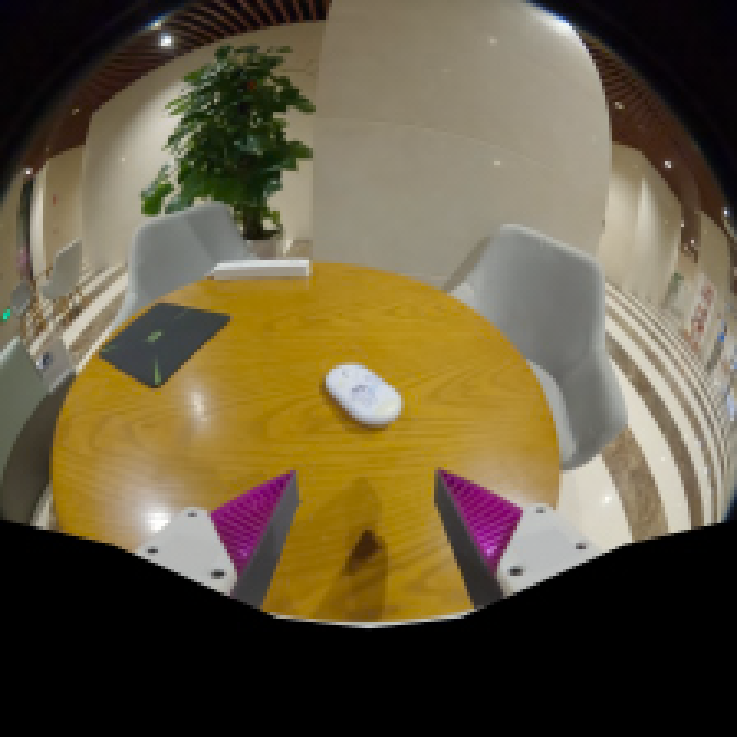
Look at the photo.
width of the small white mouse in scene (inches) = 2.0
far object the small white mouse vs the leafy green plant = leafy green plant
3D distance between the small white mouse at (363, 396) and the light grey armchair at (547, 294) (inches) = 36.9
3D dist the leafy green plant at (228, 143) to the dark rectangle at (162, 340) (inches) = 51.1
